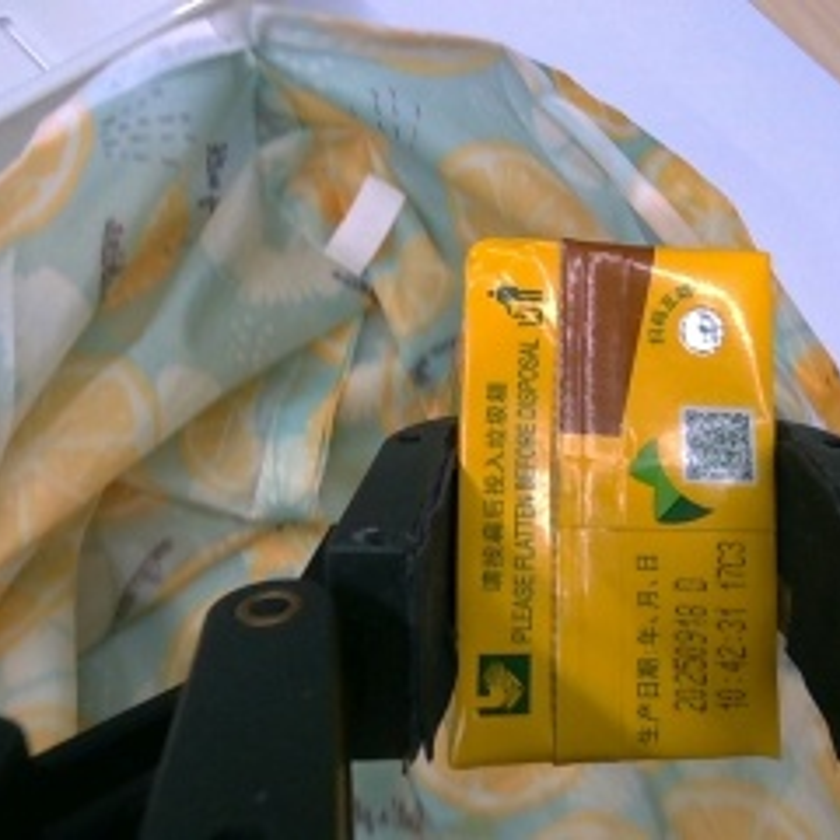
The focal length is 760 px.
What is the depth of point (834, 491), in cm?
8.3
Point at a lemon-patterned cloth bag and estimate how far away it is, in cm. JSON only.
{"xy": [113, 376], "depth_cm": 14.7}
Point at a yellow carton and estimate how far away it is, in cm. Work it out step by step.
Location: (617, 421)
Opposite edges: (614, 246), (614, 757)
Size in the image = 757 - 246 = 511 px
Real size ≈ 6.5 cm
Depth = focal length · real size / size in the image = 760 · 6.5 / 511 = 9.7 cm
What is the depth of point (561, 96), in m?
0.18
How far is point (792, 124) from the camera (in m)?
0.27
